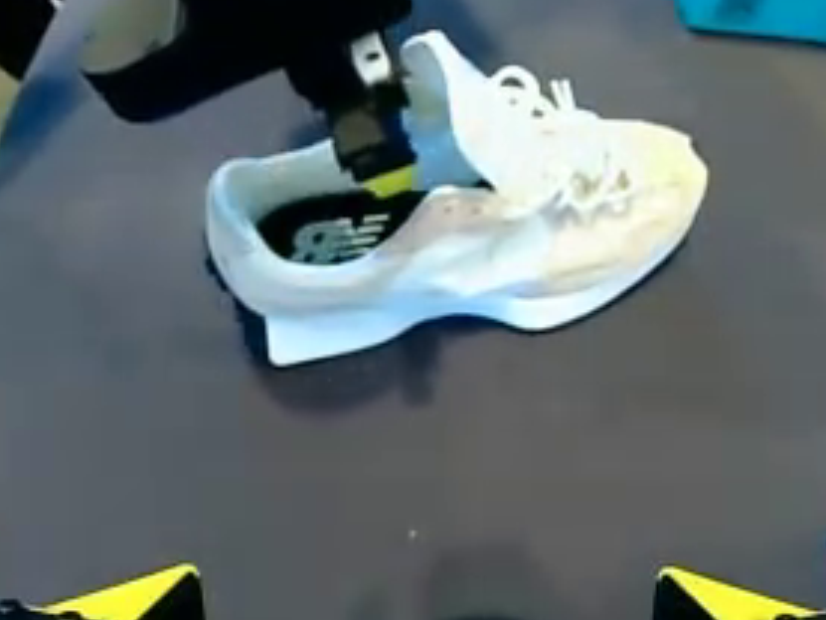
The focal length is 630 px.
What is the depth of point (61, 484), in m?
0.354
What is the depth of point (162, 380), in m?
0.374
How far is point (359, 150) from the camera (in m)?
0.186
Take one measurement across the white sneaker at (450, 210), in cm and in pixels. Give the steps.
True span ≈ 21.9 cm
Edge pixels: (268, 333), (596, 114)
Span in pixels = √((596 - 268)² + (333 - 114)²) = 394 px
